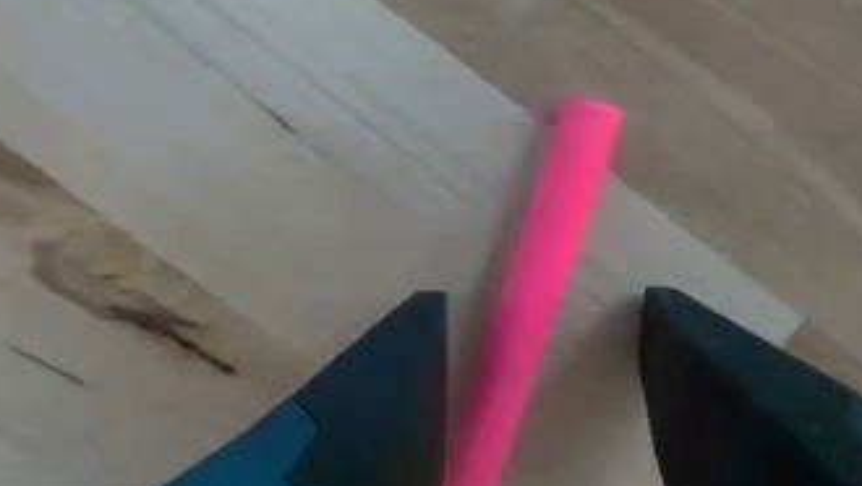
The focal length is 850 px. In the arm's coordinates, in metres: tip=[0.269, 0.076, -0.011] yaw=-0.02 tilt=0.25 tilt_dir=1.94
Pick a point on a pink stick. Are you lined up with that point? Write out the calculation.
Pink stick: pixel (526, 296)
Where the gripper would land: (558, 322)
Error right in the picture ≈ -0.004 m
Error up in the picture ≈ 0.003 m
Picture right, in the arm's axes = (cos(yaw), sin(yaw)) = (cos(-0.02), sin(-0.02)) = (1.000, -0.020)
Picture up, in the arm's axes = (-sin(yaw), cos(yaw)) = (0.020, 1.000)
Move = error right × picture right + error up × picture up = -0.004 × (1.000, -0.020) + 0.003 × (0.020, 1.000) = (-0.004, 0.003) m
New position = tip + move = (0.269, 0.076) + (-0.004, 0.003) = (0.265, 0.079) m
Distance to move = √((-0.004)² + 0.003²) = 0.005 m
Lined up (within 0.02 m)? 0.005 < 0.02, so yes
